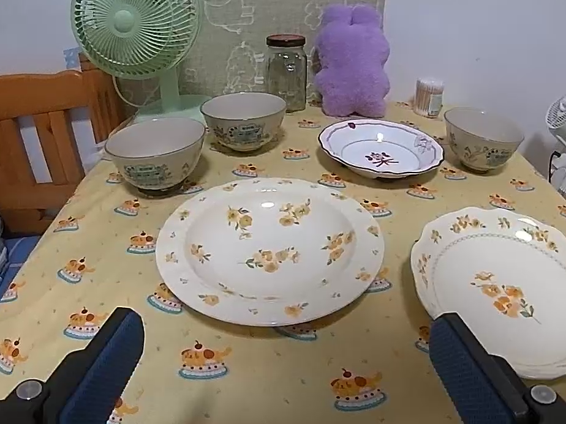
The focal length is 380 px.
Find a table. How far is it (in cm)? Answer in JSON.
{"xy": [258, 398], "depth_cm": 23.7}
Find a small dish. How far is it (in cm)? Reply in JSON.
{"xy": [380, 150], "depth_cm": 54.3}
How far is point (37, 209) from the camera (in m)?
0.860
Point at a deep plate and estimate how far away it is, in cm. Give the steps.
Position in the image: (270, 248)
Edge pixels: (155, 252), (384, 252)
Size in the image = 384 - 155 = 229 px
True size ≈ 19.9 cm
Depth = focal length · true size / size in the image = 380 · 19.9 / 229 = 33.0 cm
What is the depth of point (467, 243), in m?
0.350
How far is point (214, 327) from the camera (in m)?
0.290
